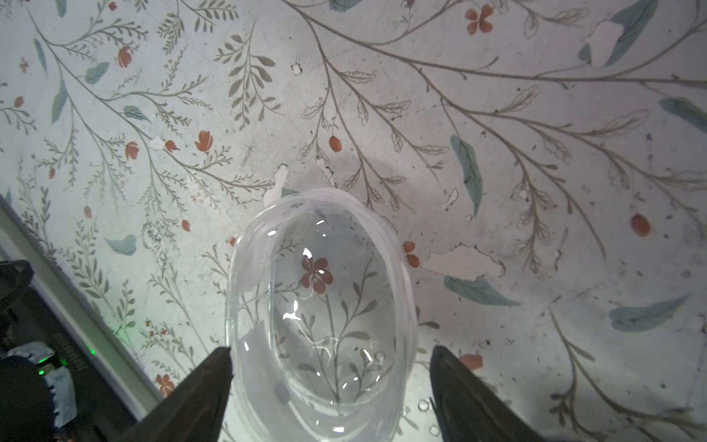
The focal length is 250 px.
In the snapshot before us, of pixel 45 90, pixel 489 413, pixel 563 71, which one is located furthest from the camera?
pixel 45 90

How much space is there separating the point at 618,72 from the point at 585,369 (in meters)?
0.110

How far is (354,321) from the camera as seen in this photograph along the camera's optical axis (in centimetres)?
12.5

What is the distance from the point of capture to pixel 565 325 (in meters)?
0.101

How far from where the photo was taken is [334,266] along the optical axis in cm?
12.7

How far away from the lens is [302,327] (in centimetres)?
13.2

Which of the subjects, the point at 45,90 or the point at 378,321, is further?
the point at 45,90

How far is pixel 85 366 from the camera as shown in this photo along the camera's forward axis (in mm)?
174

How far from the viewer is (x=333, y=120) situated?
0.125 m

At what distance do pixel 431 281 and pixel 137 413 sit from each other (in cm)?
21.8

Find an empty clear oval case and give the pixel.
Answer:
(321,307)

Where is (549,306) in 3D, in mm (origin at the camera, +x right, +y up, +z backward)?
(89, -34, -103)

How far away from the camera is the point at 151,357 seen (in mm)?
161

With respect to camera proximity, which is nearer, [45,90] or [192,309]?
[192,309]

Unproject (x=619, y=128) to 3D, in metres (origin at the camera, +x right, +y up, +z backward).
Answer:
(0.109, 0.033, -0.095)

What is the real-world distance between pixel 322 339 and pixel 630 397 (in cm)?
12.7

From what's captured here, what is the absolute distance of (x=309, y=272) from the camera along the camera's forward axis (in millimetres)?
130
